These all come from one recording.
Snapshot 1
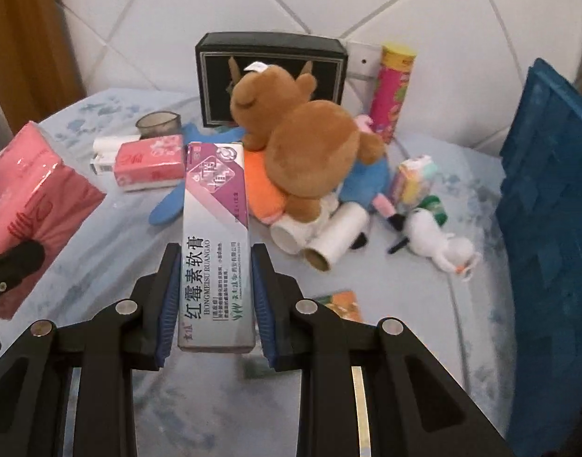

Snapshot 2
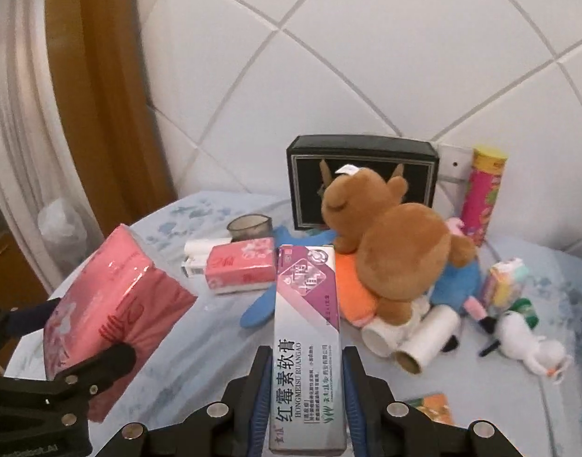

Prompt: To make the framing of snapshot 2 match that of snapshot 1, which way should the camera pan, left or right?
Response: Right.

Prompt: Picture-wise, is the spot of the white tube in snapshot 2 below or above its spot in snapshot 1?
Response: Below.

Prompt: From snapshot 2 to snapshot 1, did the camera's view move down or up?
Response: Down.

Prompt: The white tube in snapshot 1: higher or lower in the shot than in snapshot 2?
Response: Higher.

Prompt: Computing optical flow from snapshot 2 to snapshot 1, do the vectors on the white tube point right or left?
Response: Left.

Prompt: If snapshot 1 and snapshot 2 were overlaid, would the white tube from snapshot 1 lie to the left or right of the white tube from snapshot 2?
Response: Left.

